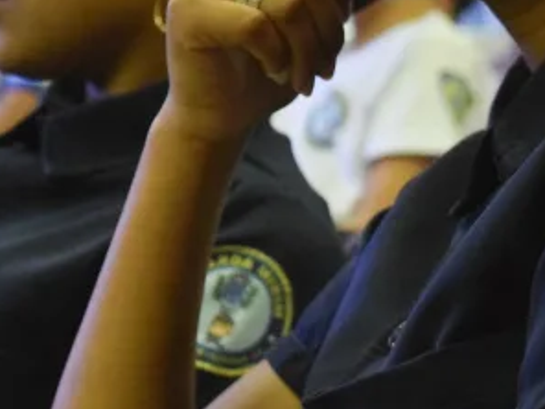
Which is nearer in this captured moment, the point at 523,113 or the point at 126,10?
the point at 523,113

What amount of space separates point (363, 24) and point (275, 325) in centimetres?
186

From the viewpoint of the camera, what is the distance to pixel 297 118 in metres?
3.53

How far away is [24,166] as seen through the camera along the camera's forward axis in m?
1.77

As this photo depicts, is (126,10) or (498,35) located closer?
(126,10)

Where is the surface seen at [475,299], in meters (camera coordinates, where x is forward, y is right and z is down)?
(1.07, 0.10, 0.05)

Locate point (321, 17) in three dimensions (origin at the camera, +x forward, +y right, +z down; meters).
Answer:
(1.25, 0.03, -0.11)

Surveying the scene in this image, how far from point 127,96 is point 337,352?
0.59 m

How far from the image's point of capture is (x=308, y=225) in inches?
64.9

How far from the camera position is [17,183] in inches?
69.5

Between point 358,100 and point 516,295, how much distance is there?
2.22 meters

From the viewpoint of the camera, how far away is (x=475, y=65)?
10.8 ft

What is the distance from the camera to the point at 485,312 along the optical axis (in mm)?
1074

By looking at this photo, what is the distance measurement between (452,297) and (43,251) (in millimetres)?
672

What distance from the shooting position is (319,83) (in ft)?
11.1

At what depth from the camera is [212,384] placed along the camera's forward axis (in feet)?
5.19

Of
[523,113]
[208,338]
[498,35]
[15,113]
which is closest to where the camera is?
[523,113]

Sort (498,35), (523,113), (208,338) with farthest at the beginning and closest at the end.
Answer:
(498,35) > (208,338) > (523,113)

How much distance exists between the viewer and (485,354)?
107 cm

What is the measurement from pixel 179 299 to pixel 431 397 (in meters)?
0.28

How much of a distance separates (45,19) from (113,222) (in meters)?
0.18

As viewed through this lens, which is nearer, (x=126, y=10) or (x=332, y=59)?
(x=332, y=59)

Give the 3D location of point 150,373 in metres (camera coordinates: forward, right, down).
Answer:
(1.32, -0.08, 0.10)
